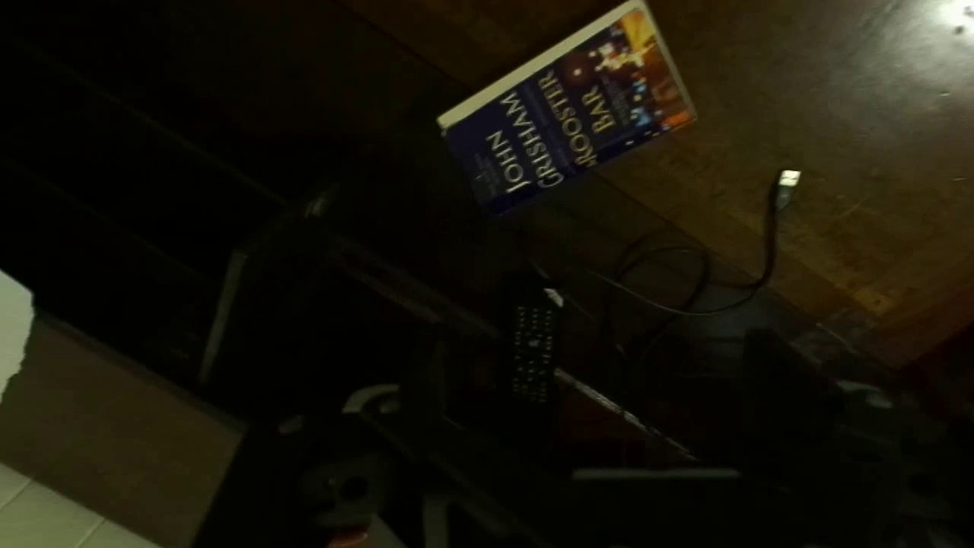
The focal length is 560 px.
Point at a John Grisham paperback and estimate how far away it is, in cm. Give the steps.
Location: (593, 97)
Edges: (458, 159), (669, 56)
Size in the image = √((669 − 458)² + (159 − 56)²) = 235 px
Physical size ≈ 18.8 cm
Distance from the camera = focal length × physical size ÷ size in the image = 560 × 18.8 ÷ 235 = 44.8 cm
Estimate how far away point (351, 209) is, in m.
0.600
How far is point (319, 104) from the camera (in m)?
0.540
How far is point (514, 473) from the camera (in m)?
0.087
